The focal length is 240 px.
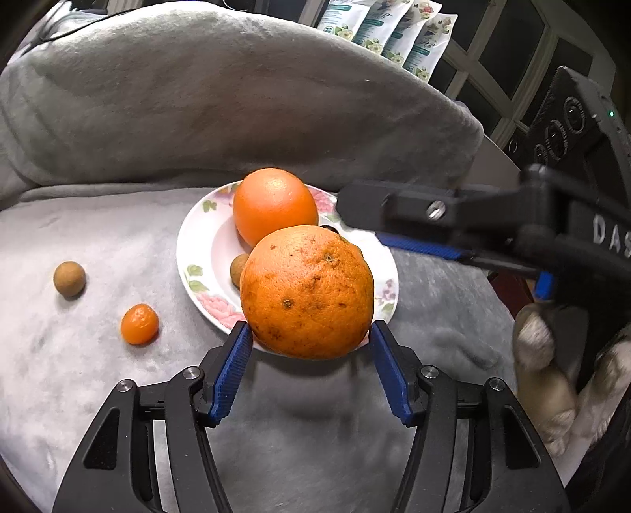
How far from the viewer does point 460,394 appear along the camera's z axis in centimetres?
6.3

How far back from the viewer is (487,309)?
10.55 inches

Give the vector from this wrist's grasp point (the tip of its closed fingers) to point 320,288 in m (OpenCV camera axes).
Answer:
(0.004, -0.024, -0.028)

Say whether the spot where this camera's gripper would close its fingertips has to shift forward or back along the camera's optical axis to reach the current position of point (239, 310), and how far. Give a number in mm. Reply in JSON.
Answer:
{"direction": "forward", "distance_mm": 20}

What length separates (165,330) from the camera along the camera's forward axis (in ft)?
0.46

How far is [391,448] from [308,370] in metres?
0.09

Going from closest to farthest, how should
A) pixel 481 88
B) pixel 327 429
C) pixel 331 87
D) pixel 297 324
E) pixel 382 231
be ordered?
1. pixel 382 231
2. pixel 297 324
3. pixel 327 429
4. pixel 331 87
5. pixel 481 88

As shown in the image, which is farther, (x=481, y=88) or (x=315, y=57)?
(x=481, y=88)

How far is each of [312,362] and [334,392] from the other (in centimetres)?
2.7

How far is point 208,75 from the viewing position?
149 millimetres

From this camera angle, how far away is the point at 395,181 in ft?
1.11

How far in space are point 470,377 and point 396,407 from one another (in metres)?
0.18

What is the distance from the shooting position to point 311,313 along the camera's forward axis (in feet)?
0.33

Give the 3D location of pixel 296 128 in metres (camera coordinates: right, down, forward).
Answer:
(-0.016, -0.141, 0.229)

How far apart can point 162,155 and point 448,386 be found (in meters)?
0.28

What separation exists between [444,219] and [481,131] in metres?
0.41

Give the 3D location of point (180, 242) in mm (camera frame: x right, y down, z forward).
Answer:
(-92, -14, 153)

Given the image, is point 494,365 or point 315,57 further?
point 494,365

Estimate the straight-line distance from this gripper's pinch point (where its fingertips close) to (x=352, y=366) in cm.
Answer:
6.4

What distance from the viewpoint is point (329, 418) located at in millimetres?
135

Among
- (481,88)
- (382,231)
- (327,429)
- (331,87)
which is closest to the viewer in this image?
(382,231)

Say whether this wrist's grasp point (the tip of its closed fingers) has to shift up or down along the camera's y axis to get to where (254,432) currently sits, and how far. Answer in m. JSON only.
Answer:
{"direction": "down", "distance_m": 0.067}

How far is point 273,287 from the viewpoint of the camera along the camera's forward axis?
104 mm

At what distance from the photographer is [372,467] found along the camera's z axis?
0.12 meters

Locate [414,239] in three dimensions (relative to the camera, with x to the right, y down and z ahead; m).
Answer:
(0.033, -0.007, 0.072)

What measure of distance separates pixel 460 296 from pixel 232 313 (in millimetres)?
269

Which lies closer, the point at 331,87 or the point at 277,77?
the point at 277,77
